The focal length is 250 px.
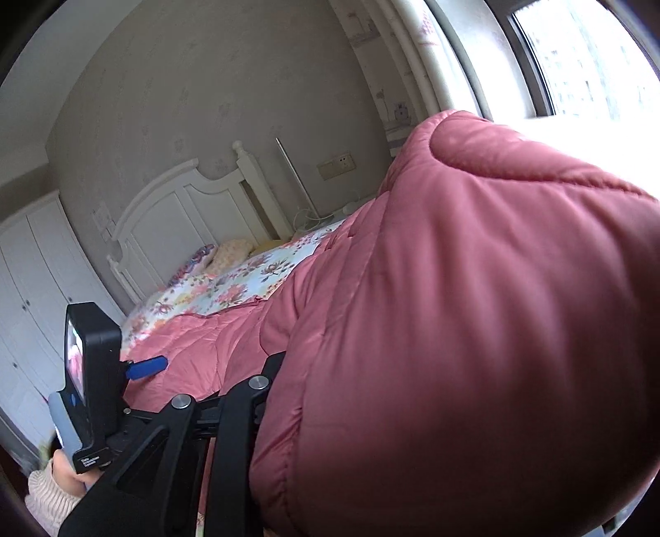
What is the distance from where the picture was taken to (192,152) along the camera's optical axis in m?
1.145

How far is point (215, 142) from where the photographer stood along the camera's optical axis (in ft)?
3.676

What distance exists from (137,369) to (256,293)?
0.274 m

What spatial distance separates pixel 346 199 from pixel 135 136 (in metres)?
1.424

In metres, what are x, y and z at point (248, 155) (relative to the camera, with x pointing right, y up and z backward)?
(-0.420, 0.591, -1.132)

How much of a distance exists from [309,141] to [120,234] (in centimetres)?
150.8

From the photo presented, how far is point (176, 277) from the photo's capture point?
111.4 centimetres

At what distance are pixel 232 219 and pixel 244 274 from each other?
2.756 feet

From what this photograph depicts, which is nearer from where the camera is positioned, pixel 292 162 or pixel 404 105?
pixel 404 105

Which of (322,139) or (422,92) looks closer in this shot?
(422,92)

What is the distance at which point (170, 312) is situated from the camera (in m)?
0.584

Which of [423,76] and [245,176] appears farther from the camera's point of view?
[245,176]

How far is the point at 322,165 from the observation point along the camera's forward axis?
118.0 cm

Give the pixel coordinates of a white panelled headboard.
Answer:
[185,215]

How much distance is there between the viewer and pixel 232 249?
125.6 cm

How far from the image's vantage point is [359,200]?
1.221 m

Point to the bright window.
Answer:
(585, 54)

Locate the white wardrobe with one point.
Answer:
(29, 289)

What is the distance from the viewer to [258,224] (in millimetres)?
1314

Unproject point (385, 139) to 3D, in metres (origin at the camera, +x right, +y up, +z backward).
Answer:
(0.256, 0.646, -1.090)

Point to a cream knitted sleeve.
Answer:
(45, 499)
